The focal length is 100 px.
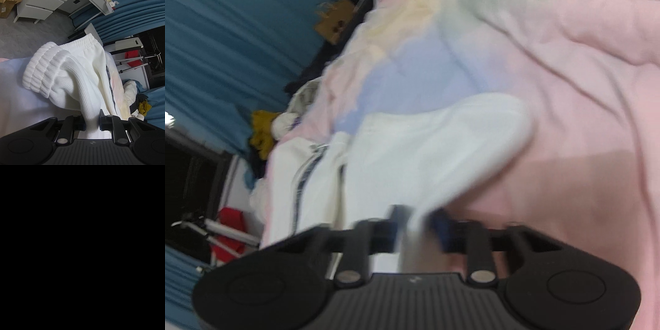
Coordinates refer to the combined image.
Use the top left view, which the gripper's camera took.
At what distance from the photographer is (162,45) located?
56.31 inches

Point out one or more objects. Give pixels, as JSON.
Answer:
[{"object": "dark striped tape", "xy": [110, 84]}, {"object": "white trousers", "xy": [80, 79]}, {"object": "elastic waistband", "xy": [83, 42]}]

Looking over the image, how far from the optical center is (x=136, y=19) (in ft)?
4.469

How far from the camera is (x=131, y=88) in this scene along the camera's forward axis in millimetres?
1386

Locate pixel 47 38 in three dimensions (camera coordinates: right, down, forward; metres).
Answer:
(-0.472, -0.582, 1.215)

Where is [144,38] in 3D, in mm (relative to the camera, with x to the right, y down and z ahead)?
(1148, -855, 1562)

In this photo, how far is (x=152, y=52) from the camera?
4.125 feet

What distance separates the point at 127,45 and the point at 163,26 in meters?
1.041

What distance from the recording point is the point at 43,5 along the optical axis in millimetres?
784

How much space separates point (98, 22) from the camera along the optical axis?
171.6cm

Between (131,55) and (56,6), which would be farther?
(131,55)

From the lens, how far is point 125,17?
1.449 m

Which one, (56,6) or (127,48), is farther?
(127,48)

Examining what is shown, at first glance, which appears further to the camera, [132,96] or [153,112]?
[153,112]

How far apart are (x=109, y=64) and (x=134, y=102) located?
1.041m

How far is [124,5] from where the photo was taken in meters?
1.401

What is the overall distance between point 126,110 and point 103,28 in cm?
154.5

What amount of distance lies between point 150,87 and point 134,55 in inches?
31.09
